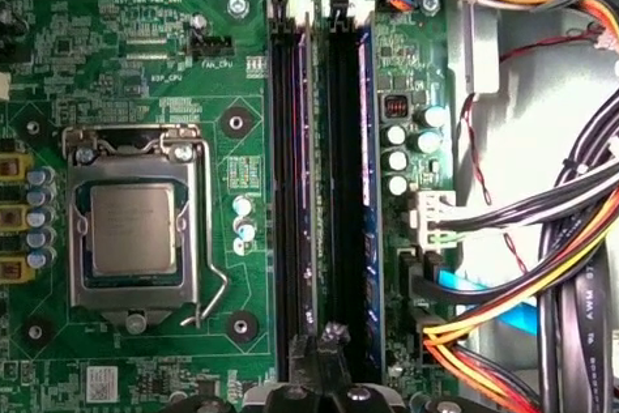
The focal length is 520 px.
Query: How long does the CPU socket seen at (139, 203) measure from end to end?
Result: ~0.074 m.
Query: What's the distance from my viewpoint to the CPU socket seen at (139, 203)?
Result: ~0.186 m.
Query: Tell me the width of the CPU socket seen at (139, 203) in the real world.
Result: ~0.048 m.
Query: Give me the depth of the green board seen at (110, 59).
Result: ~0.193 m.
